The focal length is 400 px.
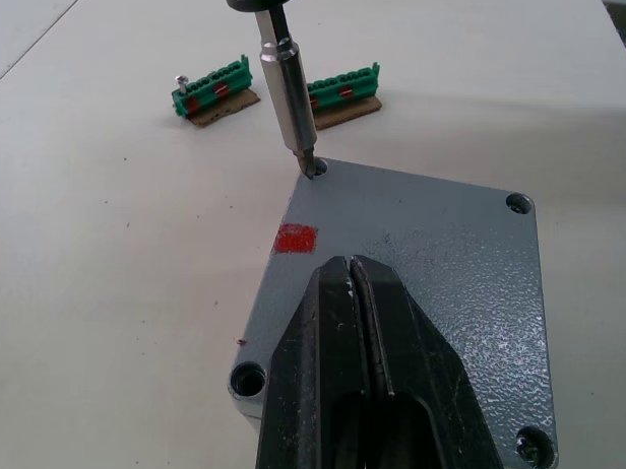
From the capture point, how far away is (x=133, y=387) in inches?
5.03

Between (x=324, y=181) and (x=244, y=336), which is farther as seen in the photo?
(x=324, y=181)

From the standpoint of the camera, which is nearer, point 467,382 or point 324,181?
point 467,382

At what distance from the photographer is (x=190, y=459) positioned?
0.116 meters

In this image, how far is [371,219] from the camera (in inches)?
4.29

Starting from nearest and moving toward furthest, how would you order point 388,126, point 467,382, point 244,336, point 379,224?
1. point 467,382
2. point 244,336
3. point 379,224
4. point 388,126

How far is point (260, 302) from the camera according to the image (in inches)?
3.61

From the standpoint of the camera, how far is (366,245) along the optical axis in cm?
10.4

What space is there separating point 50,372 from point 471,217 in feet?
0.465

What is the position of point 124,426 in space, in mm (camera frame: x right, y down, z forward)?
(-58, 59, 121)

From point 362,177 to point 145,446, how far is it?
0.103 metres

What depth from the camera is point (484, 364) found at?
0.284 ft

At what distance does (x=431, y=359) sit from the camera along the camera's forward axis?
0.066 meters

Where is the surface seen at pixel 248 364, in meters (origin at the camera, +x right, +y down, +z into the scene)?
(-0.013, 0.027, 0.081)

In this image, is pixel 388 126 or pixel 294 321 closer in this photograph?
pixel 294 321

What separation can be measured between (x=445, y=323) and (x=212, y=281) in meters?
0.090

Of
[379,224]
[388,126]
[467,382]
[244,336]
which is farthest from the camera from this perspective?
[388,126]

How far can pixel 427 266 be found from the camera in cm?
10.1

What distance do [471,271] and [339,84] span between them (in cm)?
13.6

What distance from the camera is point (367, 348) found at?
0.070 metres

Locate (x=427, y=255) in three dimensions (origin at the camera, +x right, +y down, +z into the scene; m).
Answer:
(0.029, 0.005, 0.103)
